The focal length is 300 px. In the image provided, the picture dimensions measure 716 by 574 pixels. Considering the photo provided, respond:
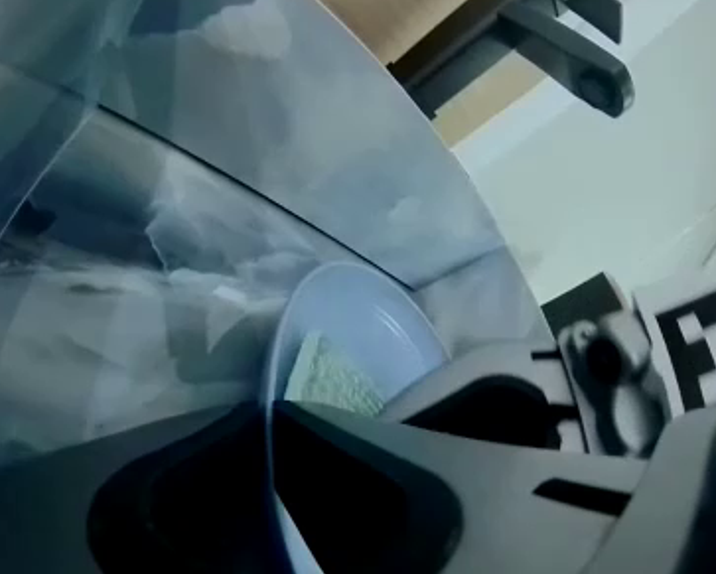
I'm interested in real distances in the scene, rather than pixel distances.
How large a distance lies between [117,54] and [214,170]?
10.3cm

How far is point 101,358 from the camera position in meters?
0.080

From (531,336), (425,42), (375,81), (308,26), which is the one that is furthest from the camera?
(531,336)

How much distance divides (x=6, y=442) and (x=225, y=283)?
124 millimetres

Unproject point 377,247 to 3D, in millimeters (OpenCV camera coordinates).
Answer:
(21, -40, 314)

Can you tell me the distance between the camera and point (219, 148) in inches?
6.83

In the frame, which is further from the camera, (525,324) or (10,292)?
(525,324)

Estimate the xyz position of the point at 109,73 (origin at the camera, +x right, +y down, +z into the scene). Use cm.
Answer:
(-13.3, -12.5, 10.4)

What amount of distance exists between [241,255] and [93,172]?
0.325ft

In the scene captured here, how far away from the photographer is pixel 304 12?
0.119 m

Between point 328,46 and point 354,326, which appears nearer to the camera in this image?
point 328,46

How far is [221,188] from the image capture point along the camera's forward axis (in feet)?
0.610

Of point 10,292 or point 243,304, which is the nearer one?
point 10,292

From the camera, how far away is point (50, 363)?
63 mm

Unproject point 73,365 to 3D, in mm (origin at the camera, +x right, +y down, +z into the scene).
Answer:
(-94, 31, 70)

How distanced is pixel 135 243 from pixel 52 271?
0.140 feet

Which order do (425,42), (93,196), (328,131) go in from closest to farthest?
(93,196), (328,131), (425,42)

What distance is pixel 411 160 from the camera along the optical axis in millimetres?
226

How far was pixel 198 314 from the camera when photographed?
0.128 m

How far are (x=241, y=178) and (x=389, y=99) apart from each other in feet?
0.387

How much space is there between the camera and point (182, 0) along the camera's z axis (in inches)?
3.63

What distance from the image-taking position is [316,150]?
0.198 metres

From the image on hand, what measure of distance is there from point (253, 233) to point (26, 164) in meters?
0.142
